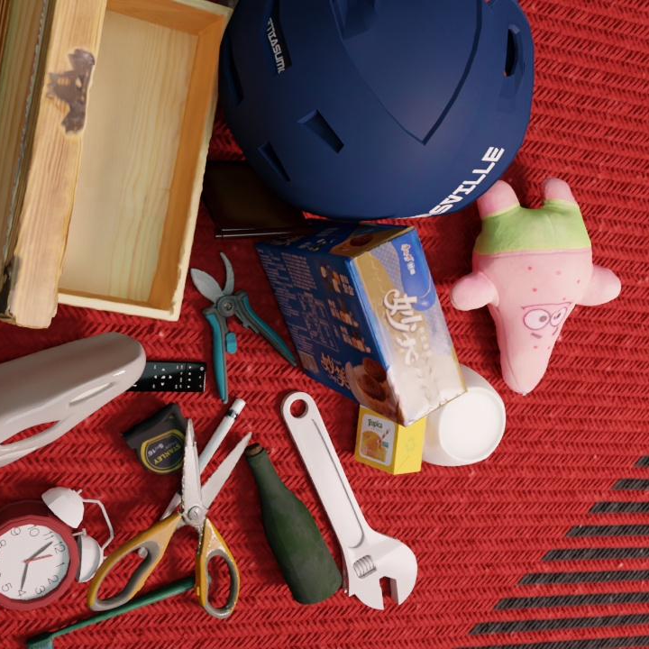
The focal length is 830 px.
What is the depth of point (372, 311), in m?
0.721
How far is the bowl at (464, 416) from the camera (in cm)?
88.8
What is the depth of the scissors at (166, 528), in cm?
80.0
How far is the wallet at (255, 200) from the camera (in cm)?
76.4
